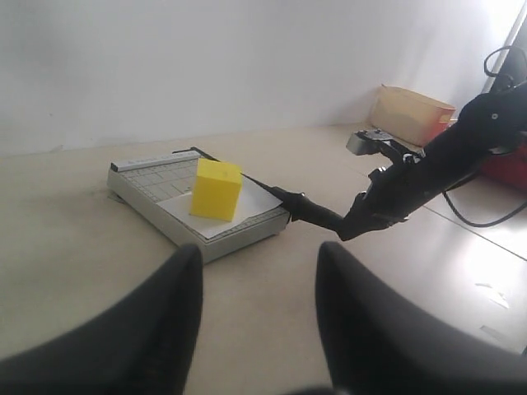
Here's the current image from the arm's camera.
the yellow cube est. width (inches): 2
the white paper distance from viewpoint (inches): 24
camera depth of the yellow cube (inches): 21
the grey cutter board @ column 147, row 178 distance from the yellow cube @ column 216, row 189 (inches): 5
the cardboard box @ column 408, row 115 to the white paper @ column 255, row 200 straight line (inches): 37
